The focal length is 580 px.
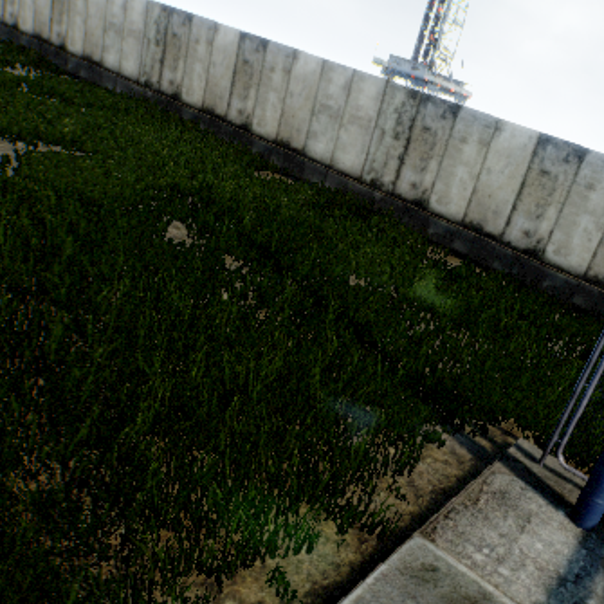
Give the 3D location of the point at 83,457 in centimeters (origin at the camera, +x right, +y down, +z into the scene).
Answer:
(-167, 124, 482)

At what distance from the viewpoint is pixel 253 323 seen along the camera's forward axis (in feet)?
24.8

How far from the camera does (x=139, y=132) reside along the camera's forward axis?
689 inches

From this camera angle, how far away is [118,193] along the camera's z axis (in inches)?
482

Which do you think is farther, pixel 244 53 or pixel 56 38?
pixel 56 38

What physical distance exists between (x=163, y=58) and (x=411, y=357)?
18.5 meters

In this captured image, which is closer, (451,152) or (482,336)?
(482,336)

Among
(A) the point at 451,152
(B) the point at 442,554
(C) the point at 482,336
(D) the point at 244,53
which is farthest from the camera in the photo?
(D) the point at 244,53

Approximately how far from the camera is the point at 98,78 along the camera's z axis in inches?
1008

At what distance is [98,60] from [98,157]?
13.3 metres

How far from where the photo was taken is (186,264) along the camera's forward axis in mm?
9560

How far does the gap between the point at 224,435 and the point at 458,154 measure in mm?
12485

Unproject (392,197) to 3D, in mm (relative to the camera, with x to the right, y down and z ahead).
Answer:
(2748, -3072, 17149)

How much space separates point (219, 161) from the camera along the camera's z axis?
1732 centimetres

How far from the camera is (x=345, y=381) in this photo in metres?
7.04

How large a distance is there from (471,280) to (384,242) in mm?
2514

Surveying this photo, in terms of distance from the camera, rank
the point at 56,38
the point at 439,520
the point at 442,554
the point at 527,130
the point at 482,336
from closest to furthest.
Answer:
1. the point at 442,554
2. the point at 439,520
3. the point at 482,336
4. the point at 527,130
5. the point at 56,38

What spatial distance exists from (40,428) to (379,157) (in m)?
13.9

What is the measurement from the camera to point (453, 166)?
620 inches

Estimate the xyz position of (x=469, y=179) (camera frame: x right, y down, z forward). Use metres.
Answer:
(4.62, -3.33, 15.48)

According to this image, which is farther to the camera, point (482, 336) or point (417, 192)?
point (417, 192)

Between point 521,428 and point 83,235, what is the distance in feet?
23.5

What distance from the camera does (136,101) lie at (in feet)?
75.8
